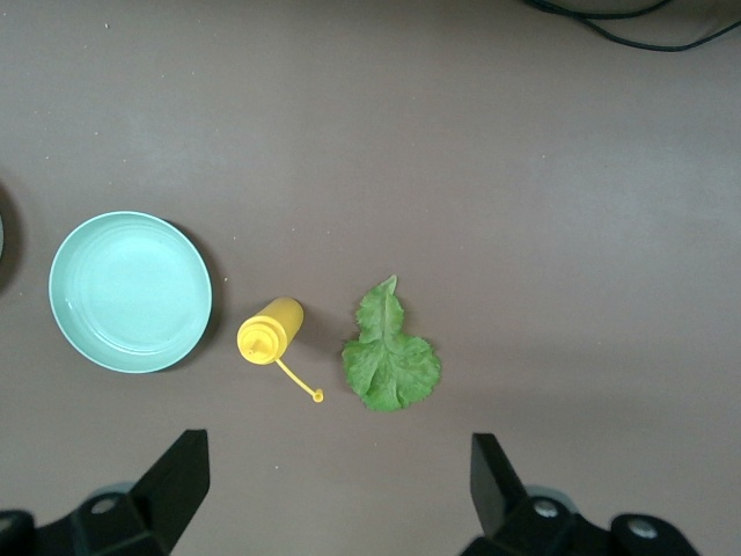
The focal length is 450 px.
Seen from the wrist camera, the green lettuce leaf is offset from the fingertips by 3.4 cm to the right.
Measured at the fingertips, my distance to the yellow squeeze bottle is 27.0 cm.
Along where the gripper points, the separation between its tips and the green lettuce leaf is 38.8 cm.
